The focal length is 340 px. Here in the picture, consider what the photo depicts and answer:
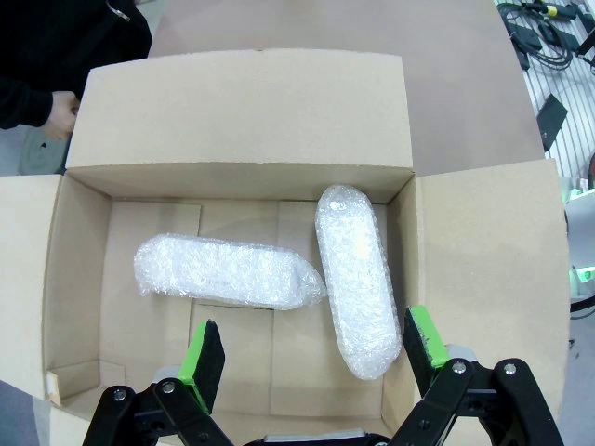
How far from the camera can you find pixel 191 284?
287mm

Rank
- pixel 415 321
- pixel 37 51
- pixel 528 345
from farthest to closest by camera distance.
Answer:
pixel 37 51
pixel 528 345
pixel 415 321

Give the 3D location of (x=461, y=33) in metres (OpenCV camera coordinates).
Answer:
(0.266, -0.310, 0.433)

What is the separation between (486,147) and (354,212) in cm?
24.3

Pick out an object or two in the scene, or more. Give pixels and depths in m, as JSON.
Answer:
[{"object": "cardboard box", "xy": [243, 112], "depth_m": 0.288}]

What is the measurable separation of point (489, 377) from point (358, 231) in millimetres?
211

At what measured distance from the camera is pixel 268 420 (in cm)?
32.2

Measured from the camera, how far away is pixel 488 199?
0.798 ft

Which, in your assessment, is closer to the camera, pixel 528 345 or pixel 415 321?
pixel 415 321

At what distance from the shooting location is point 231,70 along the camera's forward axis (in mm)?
295

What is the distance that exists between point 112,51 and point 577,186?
97.0 cm

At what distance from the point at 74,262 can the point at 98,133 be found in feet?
0.468

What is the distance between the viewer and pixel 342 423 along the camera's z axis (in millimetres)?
320

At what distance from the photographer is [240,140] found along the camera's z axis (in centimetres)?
28.4

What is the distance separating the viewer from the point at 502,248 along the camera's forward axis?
0.758 feet

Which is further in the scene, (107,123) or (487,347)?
(107,123)

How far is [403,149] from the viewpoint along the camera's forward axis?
0.916 feet

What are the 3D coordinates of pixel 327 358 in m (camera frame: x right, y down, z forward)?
(0.034, 0.142, 0.345)
